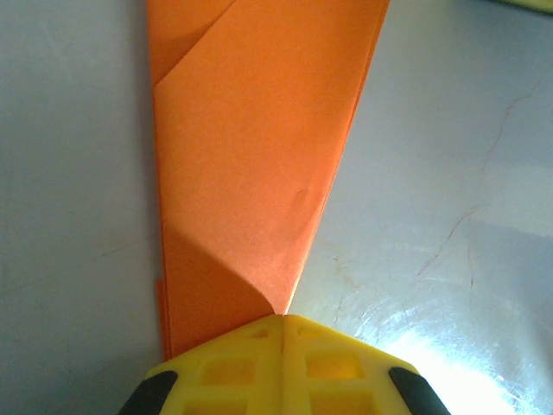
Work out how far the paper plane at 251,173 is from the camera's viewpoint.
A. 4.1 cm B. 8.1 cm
B.
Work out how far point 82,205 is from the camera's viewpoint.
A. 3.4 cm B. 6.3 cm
B.
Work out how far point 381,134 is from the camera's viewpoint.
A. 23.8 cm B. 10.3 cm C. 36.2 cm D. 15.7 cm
B.
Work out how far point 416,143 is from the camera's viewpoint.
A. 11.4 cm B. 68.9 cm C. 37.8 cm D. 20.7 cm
A.
